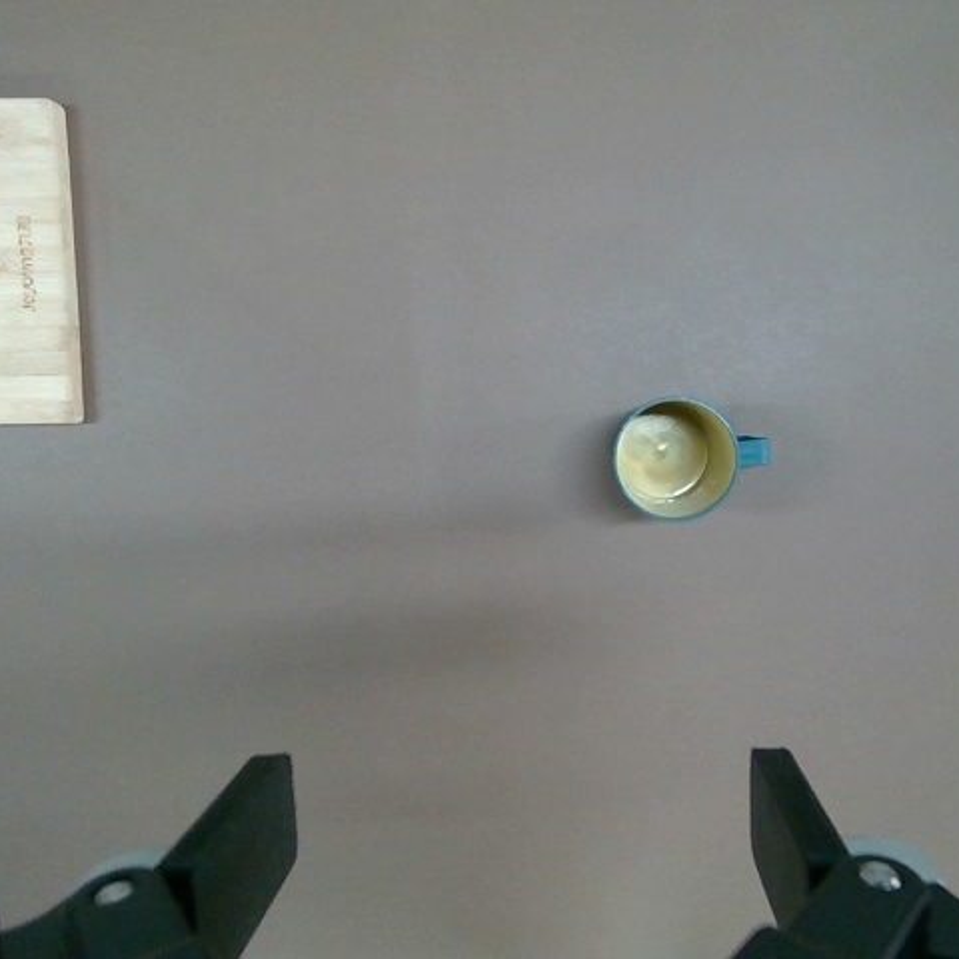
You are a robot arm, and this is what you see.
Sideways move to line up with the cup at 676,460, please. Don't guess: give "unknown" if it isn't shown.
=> 9.3 cm to the right
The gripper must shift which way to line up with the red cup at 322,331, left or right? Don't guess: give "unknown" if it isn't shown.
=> unknown
